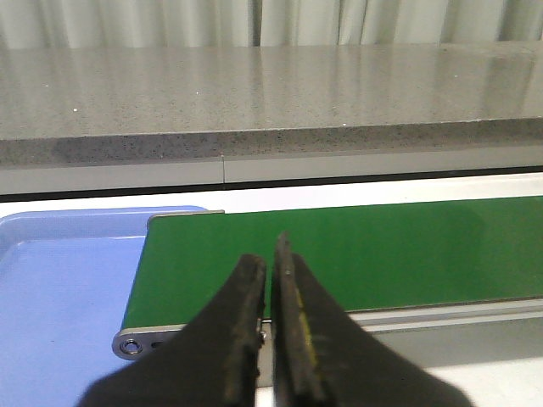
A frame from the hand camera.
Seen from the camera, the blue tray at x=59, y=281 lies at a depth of 443 mm.
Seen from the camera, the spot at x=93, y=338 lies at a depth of 376 mm.
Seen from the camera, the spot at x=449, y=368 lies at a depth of 356 mm.
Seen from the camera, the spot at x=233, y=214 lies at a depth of 436 mm.
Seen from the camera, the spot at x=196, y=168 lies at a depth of 607 mm.
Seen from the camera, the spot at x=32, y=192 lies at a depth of 598 mm.
